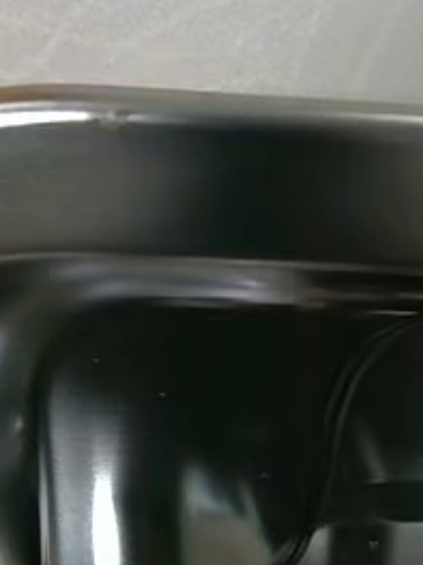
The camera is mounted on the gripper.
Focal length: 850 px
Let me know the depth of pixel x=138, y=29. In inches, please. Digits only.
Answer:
3.4
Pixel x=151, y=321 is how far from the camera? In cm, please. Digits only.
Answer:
9.8
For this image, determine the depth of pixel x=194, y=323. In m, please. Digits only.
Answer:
0.098
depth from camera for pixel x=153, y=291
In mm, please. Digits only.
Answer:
96
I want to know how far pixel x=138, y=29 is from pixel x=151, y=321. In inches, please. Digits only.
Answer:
1.3
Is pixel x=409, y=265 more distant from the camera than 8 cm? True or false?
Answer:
false
